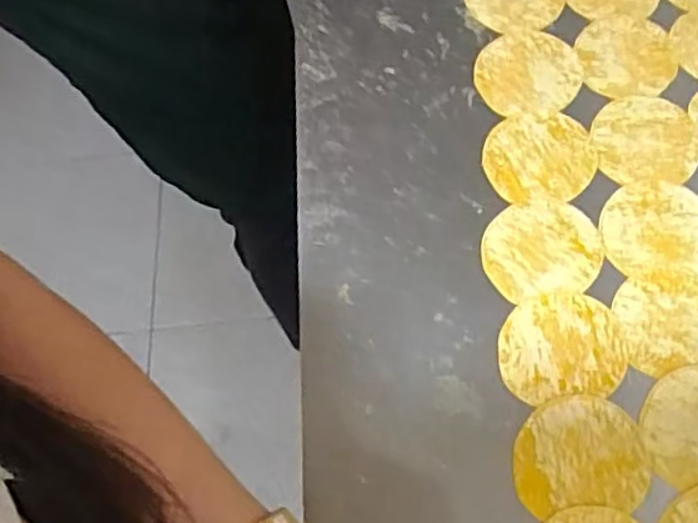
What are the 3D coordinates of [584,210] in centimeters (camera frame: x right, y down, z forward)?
(16.9, -3.7, 51.2)

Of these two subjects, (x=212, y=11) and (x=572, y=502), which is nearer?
(x=572, y=502)

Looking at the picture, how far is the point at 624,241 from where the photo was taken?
49.9cm

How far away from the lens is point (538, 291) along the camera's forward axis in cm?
49.5

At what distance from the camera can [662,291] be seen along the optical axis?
47.5 centimetres

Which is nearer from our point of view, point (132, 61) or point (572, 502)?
point (572, 502)

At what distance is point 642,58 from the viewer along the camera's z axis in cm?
56.1

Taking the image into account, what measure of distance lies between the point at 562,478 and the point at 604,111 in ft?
0.917

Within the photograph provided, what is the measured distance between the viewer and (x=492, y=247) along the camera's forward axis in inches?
20.24

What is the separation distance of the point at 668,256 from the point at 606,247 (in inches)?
1.73

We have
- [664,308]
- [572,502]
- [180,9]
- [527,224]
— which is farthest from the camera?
[180,9]

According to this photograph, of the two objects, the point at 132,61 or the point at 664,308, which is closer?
the point at 664,308

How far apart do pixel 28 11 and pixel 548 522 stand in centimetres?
60.5

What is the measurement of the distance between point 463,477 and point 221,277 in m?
0.960

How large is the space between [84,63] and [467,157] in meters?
0.388

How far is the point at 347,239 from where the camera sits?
539 mm

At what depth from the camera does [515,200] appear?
0.532 meters

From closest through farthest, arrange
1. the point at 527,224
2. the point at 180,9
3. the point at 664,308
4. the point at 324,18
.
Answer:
the point at 664,308, the point at 527,224, the point at 324,18, the point at 180,9

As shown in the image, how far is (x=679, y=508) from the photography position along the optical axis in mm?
411

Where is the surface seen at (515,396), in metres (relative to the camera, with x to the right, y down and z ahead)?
(0.108, 0.088, 0.465)

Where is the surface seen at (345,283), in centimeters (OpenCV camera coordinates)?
(0.0, 1.7, 52.5)

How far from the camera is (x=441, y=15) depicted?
61.0cm

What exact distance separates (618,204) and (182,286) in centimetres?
97.0
